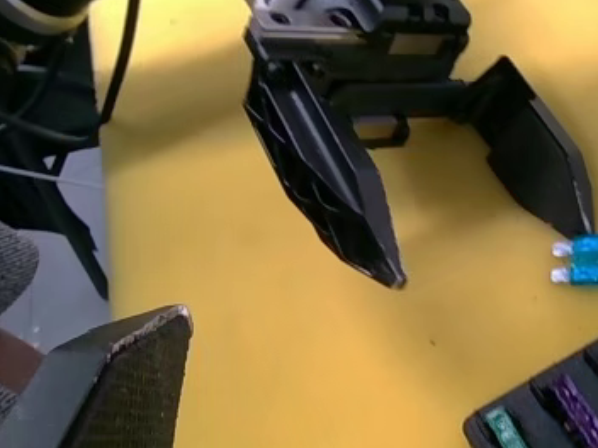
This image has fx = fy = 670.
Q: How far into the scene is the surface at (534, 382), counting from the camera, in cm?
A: 15.4
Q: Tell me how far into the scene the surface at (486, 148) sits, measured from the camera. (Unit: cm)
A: 24.2
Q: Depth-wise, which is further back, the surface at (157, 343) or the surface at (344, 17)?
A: surface at (344, 17)
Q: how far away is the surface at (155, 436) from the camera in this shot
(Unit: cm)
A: 8.8
